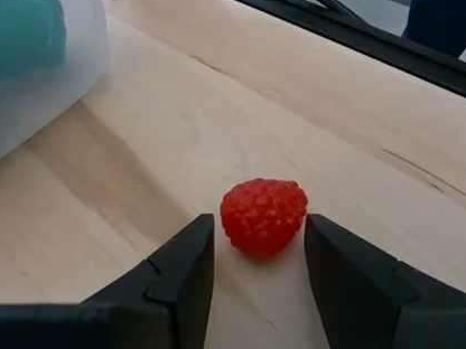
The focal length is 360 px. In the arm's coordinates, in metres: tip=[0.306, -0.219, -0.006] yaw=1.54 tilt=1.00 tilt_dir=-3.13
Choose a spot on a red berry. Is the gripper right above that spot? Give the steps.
Red berry: pixel (262, 216)
Spot straight below the gripper: (266, 232)
Offset right in the image ≈ -0.001 m
Offset up in the image ≈ 0.001 m
Image right, in the arm's axes = (cos(yaw), sin(yaw)) = (cos(1.54), sin(1.54)) = (0.031, 1.000)
Image up, in the arm's axes = (-sin(yaw), cos(yaw)) = (-1.000, 0.031)
Move = offset right × image right + offset up × image up = -0.001 × (0.031, 1.000) + 0.001 × (-1.000, 0.031) = (-0.001, -0.001) m
Target = tip + move = (0.306, -0.219) + (-0.001, -0.001) = (0.305, -0.220) m
Distance to move = √((-0.001)² + (-0.001)²) = 0.001 m
Lined up (within 0.02 m)? 0.001 < 0.02, so yes
